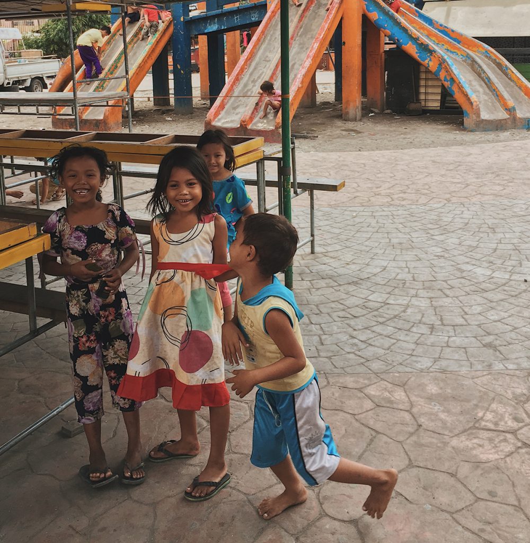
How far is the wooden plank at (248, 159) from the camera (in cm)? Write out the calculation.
Edges: (236, 163), (263, 154)
True size ~ 19.5 cm
Size in the image = sqrt((263 - 236)**2 + (163 - 154)**2) = 28 px
Focal length ~ 660 px
Distance = focal length * true size / size in the image = 660 * 19.5 / 28 = 459.6 cm
